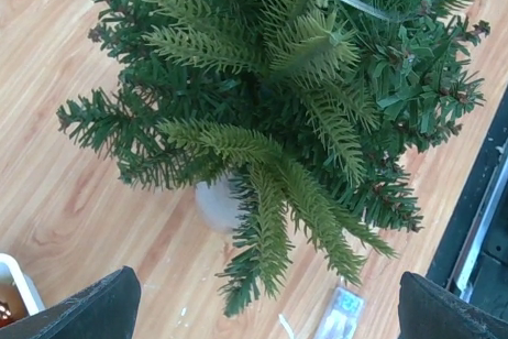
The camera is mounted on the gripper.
lateral offset of the tree at pixel (295, 77) from the gripper fingers? Answer: right: 11 millimetres
How much farther forward along the approach axis is the tree at pixel (295, 77) than the fingertips? Answer: 81 millimetres
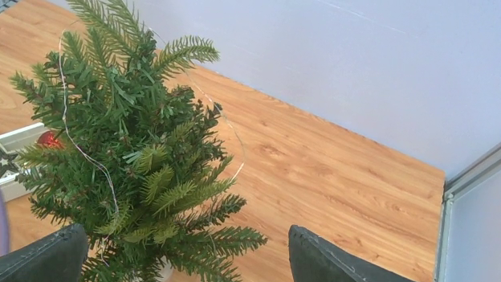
lateral offset of the tree at pixel (124, 120) from the gripper fingers? Answer: left: 46 millimetres
How much farther forward along the approach axis is the tree at pixel (124, 120) than the fingertips? Answer: 104 millimetres
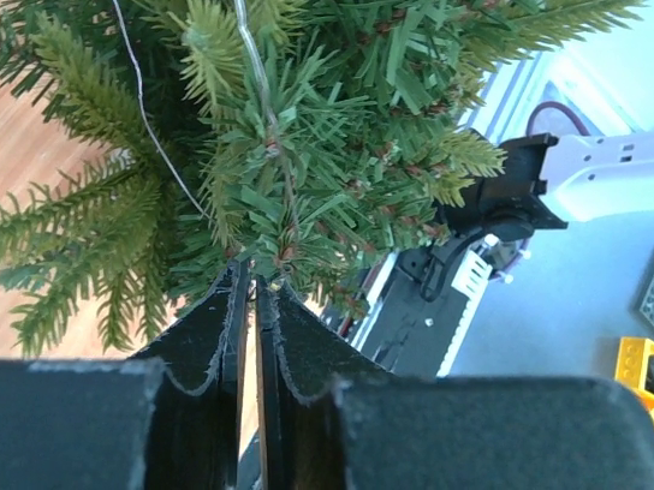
lateral offset of the tree at pixel (319, 27) from the gripper fingers? Answer: right: 17 millimetres
How much farther forward along the approach axis is the tree at pixel (319, 27) than the fingertips? Answer: 34 millimetres
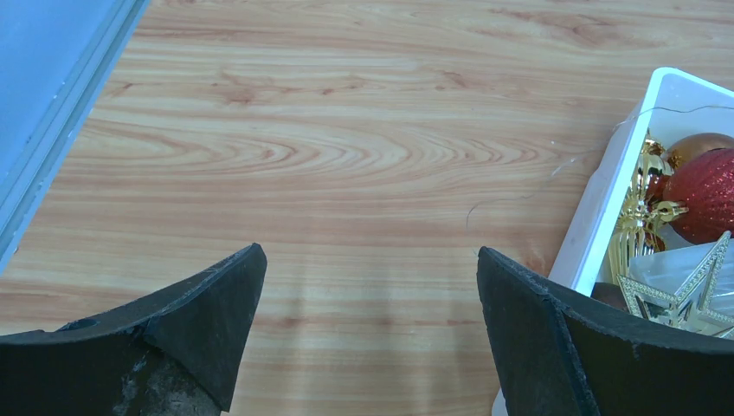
lateral offset of the white plastic tray at pixel (679, 91) from the gripper fingers? Answer: right: 213 millimetres
How much farther forward along the approach axis is the white plastic tray at pixel (679, 91) than the fingertips? Answer: 147 millimetres
